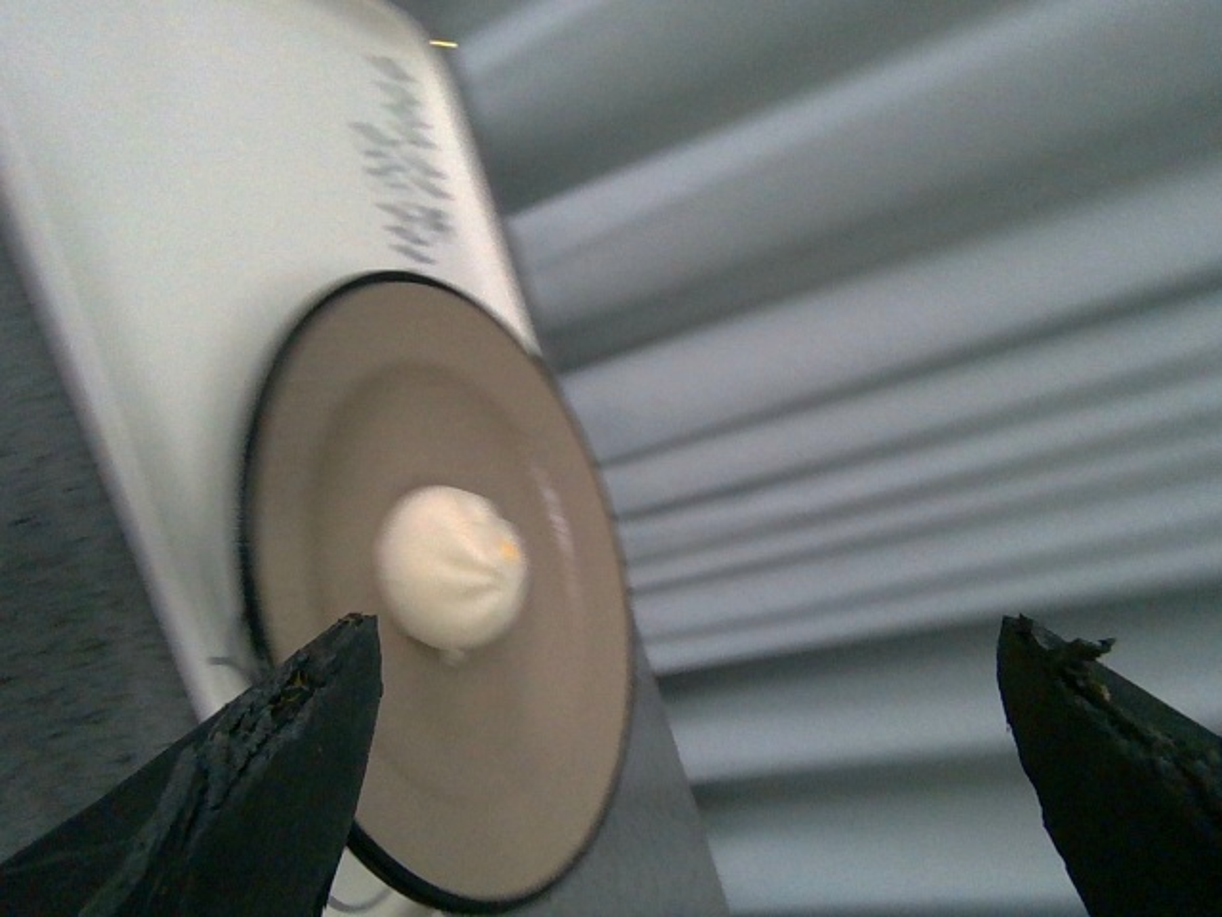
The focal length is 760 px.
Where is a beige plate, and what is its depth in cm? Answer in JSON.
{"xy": [401, 390], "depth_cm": 27.3}
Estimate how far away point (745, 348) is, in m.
0.448
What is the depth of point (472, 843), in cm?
23.1
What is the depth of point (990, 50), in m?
0.373
